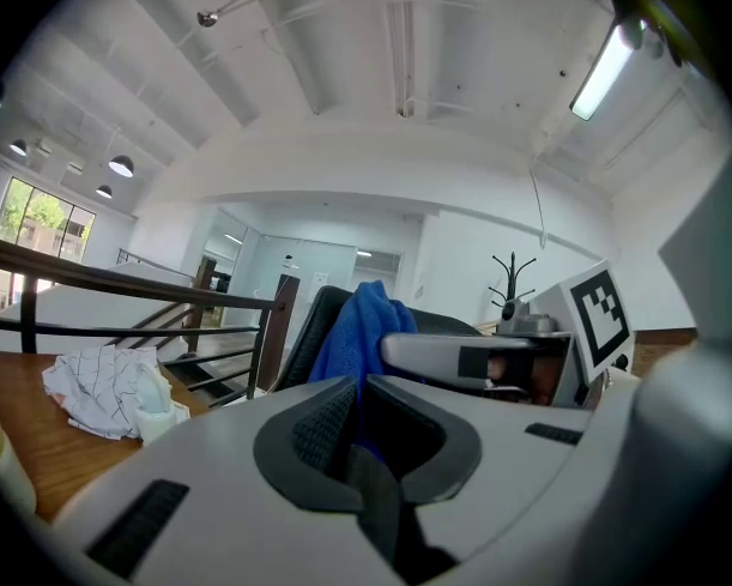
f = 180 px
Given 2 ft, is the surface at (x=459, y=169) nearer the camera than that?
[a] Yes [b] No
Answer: b
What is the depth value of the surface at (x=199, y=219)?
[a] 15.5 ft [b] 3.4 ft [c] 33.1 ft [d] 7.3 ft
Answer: d
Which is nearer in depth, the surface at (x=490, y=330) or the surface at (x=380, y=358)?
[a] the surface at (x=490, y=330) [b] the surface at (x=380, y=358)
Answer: b
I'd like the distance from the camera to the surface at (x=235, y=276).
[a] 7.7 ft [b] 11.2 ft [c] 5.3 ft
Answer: b
